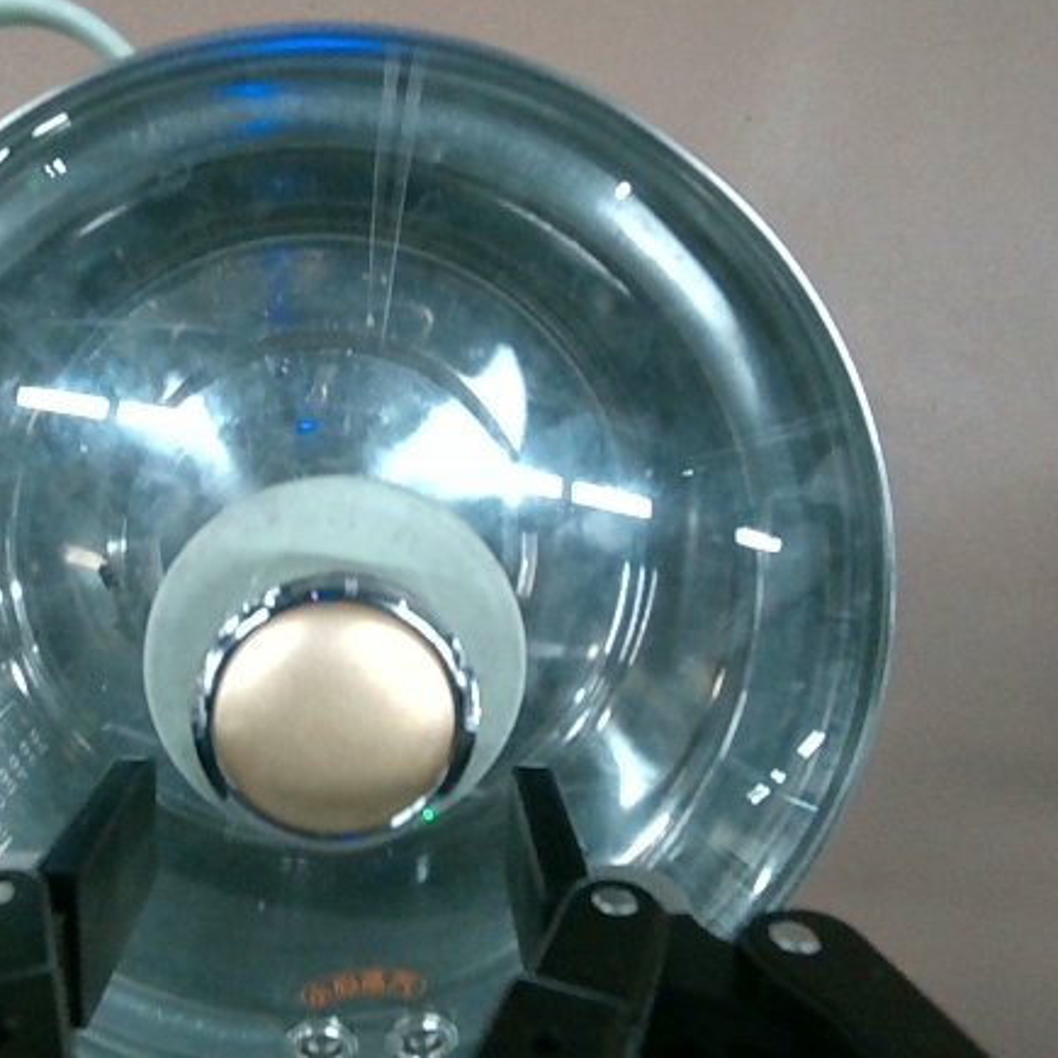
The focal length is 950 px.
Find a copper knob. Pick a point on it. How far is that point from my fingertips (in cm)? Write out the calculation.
Where the fingertips would meet: pixel (330, 841), depth ≈ 16.4 cm
Copper knob: pixel (336, 718), depth ≈ 14.4 cm
Forward = object depth − fingertip depth = 14.4 − 16.4 = -2.0 cm
Right of the fingertips ≈ 0.2 cm
Down from the fingertips ≈ -2.6 cm
Straight-line distance = √(forward² + right² + down²) = √((-2.0)² + 0.2² + (-2.6)²) = 3.3 cm
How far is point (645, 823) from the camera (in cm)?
22.1
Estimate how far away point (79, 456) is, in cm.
16.9
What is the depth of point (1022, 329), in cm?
34.8
